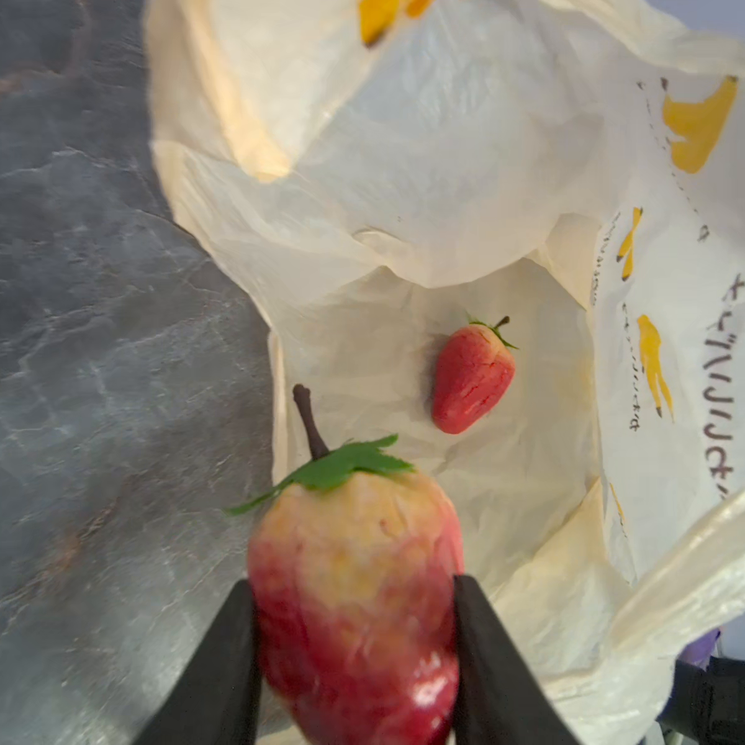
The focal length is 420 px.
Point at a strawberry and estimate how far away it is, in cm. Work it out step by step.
Location: (474, 368)
Edges: (435, 371), (513, 377)
Apparent size = √((513 − 435)² + (377 − 371)²) = 78 px
Actual size ≈ 5.4 cm
Depth = focal length × actual size ÷ apparent size = 420 × 5.4 ÷ 78 = 29.1 cm
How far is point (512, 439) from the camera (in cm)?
35.6
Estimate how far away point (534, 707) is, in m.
0.061
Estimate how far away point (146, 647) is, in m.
0.187
